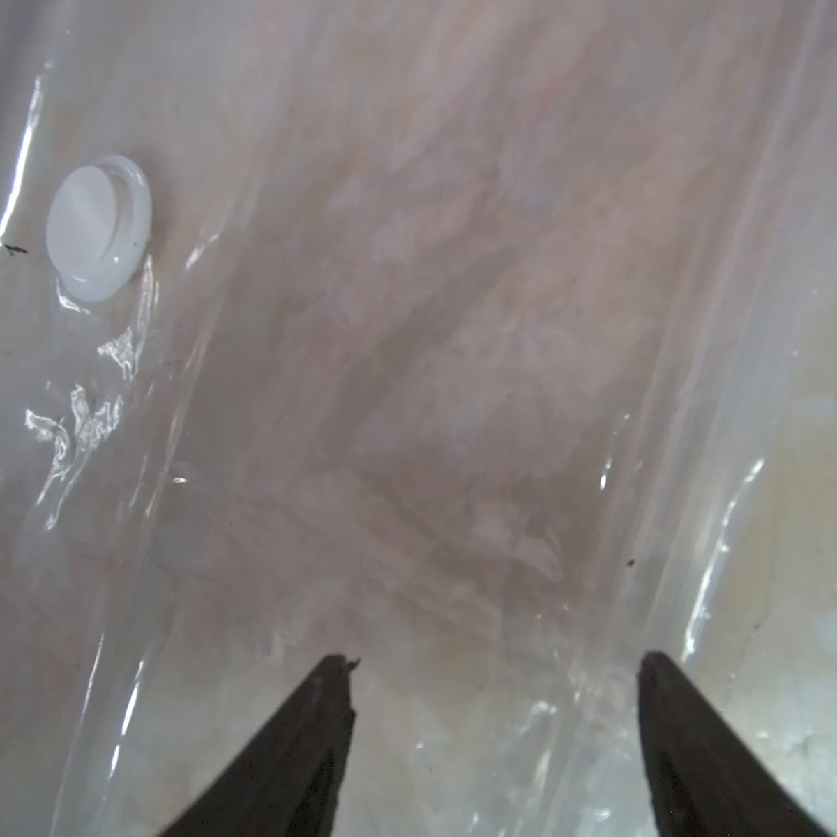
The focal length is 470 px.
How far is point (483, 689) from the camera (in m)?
0.14
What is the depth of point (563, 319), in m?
0.14
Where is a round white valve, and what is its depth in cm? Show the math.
Position in the image: (100, 213)
Endpoints: (83, 300), (112, 155)
Span in the image = √((112 − 83)² + (300 − 155)²) = 148 px
Real span ≈ 5.9 cm
Distance from the camera = focal length × real span / span in the image = 470 × 5.9 / 148 = 18.7 cm
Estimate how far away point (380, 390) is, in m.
0.15
